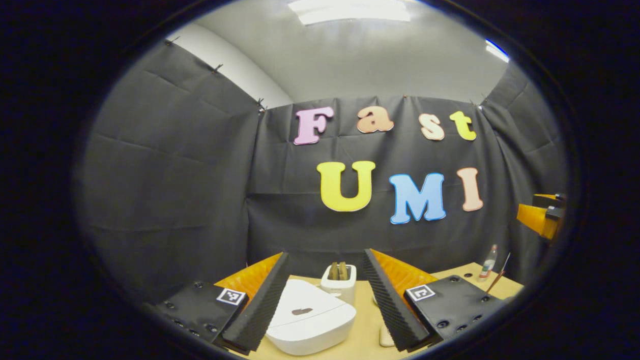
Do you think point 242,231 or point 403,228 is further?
point 242,231

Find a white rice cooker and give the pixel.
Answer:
(309, 317)

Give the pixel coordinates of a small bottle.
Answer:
(488, 262)

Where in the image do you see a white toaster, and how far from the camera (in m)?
[339, 276], 0.555 m

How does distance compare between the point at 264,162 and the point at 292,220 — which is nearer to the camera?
the point at 292,220

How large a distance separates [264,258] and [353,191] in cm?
77.0

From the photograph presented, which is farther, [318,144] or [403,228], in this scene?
[318,144]

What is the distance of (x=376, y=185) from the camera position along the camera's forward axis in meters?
0.880

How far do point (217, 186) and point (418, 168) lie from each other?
3.969 ft

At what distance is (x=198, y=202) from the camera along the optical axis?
707mm

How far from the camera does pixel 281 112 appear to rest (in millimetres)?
1262

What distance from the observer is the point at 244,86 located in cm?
171.5

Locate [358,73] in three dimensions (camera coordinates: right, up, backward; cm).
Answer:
(62.3, 196.0, -203.8)

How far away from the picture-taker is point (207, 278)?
1.965 feet

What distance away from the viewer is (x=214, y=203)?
0.820 metres

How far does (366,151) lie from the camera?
37.29 inches

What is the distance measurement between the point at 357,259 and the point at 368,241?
137 mm

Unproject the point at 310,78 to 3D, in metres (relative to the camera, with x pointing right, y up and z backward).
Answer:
(-0.167, 2.007, -2.293)

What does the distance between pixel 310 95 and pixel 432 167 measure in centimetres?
281.7

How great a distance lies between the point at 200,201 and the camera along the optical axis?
2.353 ft
